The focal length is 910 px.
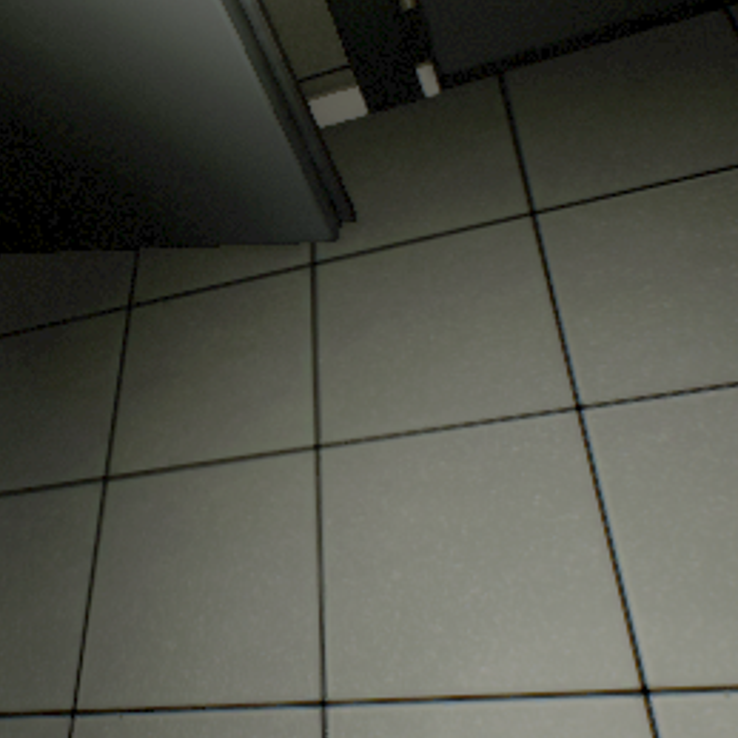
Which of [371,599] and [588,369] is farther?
[588,369]

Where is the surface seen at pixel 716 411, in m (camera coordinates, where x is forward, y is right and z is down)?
(1.77, 0.57, 0.06)

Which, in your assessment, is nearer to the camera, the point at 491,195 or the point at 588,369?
the point at 588,369

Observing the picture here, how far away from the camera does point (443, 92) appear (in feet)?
7.93

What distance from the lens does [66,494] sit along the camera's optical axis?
2.03 metres

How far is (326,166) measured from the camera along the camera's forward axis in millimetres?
2055

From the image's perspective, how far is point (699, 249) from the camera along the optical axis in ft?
6.43

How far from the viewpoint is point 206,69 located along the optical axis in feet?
5.82

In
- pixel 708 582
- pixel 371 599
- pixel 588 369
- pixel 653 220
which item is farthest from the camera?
pixel 653 220

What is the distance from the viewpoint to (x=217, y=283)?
2265 millimetres

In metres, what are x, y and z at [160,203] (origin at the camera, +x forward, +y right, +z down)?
(2.18, -0.52, -0.41)

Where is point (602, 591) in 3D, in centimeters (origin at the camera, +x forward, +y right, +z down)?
(165, 35, 35)

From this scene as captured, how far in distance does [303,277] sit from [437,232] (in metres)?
0.32

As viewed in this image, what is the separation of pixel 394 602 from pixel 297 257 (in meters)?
0.89

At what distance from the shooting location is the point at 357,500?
6.05ft

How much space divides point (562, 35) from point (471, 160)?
39 centimetres

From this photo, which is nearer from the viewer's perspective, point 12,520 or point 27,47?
point 27,47

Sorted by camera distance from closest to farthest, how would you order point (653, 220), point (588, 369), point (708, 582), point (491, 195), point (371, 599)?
point (708, 582) < point (371, 599) < point (588, 369) < point (653, 220) < point (491, 195)

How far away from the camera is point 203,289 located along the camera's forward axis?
227cm

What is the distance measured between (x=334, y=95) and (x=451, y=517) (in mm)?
1185

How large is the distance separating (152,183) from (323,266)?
0.46 meters

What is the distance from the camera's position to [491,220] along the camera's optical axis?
2.14 meters

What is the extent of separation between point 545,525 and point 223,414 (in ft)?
2.33
